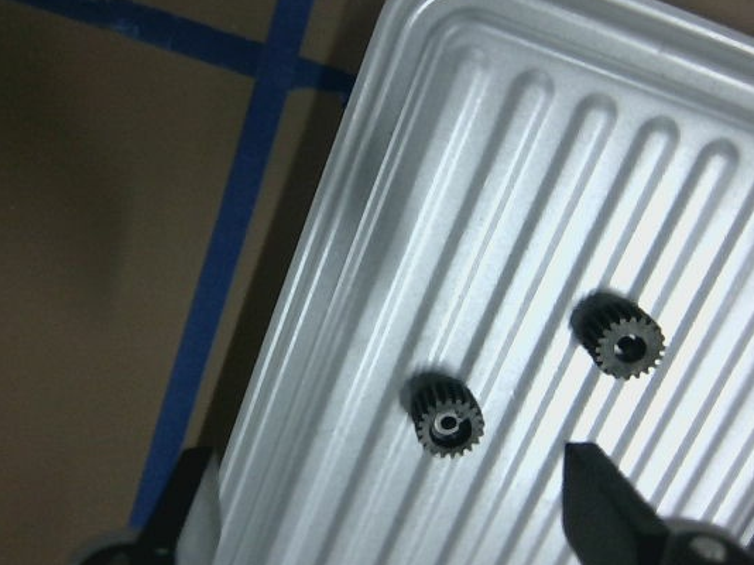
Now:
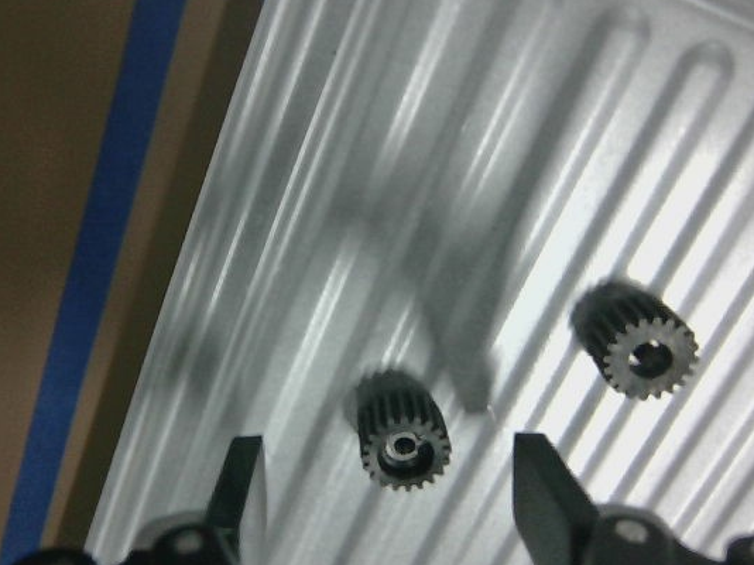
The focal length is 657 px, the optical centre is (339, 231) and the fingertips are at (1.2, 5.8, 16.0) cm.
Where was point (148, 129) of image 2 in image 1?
[256, 193]
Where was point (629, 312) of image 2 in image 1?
[612, 314]
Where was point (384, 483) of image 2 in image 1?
[434, 453]
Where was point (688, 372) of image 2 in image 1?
[659, 357]
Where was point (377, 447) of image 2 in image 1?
[428, 424]
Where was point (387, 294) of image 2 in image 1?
[432, 308]
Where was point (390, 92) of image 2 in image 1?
[432, 160]
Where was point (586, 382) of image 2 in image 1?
[584, 369]
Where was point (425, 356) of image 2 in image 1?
[461, 354]
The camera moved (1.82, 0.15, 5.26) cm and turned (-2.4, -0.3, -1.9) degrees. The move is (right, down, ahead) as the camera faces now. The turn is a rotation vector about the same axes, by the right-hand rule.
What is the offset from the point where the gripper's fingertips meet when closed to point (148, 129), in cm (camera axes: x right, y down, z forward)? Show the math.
Match in image 1: (256, 193)
Lens distortion: small
Corrected for the turn = (256, 193) rotated by (2.4, 0.3, 1.9) degrees = (261, 163)
Disparity in x = 261 - 148 = 113 px
Pixels from centre = 261 - 339 = -78 px
Depth = (focal length * move right - pixels from centre * move ahead) / disparity = (657 * 1.82 - (-78) * 5.26) / 113 = (1195.74 - (-410.28)) / 113 = 1606.02 / 113 = 14.2 cm
Right of the camera = (x - centre x) * depth / focal length = (148 - 339) * 14.2 / 657 = -4.1 cm
Down from the camera = (y - centre y) * depth / focal length = (129 - 231) * 14.2 / 657 = -2.2 cm
From the fingertips = (right, down, depth) - fingertips = (-4.1, -2.2, 14.2) - (1.2, 5.8, 16.0) = (-5.3, -8.0, -1.8) cm
Between the fingers? no
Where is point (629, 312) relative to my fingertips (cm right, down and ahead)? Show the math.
Match in image 1: (612, 314)
Lens distortion: small
Corrected for the turn = (612, 314) rotated by (2.4, 0.3, 1.9) degrees = (612, 295)
Disparity in x = 612 - 629 = -17 px
Pixels from centre = 612 - 339 = 273 px
Depth = (focal length * move right - pixels from centre * move ahead) / disparity = (657 * 1.82 - 273 * 5.26) / (-17) = (1195.74 - 1435.98) / (-17) = -240.24 / (-17) = 14.1 cm
Right of the camera = (x - centre x) * depth / focal length = (629 - 339) * 14.1 / 657 = 6.2 cm
Down from the camera = (y - centre y) * depth / focal length = (312 - 231) * 14.1 / 657 = 1.7 cm
From the fingertips = (right, down, depth) - fingertips = (6.2, 1.7, 14.1) - (1.2, 5.8, 16.0) = (5.0, -4.1, -1.9) cm
Between the fingers? no
